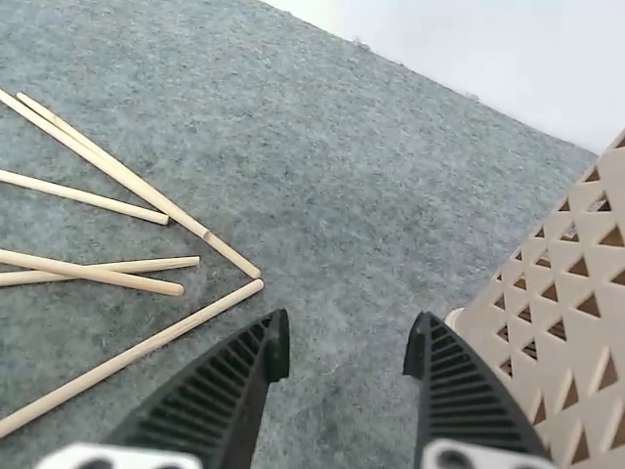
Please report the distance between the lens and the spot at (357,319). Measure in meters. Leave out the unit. 0.205
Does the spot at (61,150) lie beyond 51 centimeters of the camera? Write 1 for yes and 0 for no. 0
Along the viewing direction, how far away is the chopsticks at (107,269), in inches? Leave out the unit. 7.7
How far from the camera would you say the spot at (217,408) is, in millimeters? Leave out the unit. 92
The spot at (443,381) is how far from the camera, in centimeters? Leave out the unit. 9.5
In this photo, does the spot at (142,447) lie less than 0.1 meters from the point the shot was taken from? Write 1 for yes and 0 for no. 1
